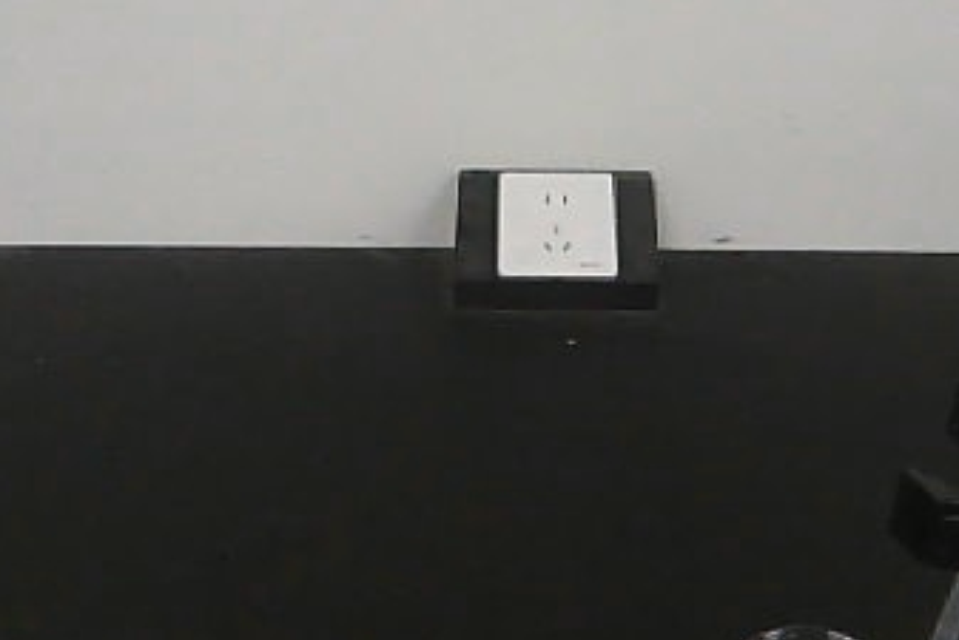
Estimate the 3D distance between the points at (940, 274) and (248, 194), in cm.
52.4
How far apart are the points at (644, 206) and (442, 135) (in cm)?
15.9
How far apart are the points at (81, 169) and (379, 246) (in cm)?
23.2
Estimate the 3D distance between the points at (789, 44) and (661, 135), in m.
0.12
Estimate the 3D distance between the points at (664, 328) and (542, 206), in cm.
12.5
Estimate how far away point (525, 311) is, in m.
0.99
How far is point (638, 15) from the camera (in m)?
1.00
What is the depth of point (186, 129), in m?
1.04
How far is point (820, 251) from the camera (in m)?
1.07
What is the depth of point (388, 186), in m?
1.06
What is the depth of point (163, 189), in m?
1.06
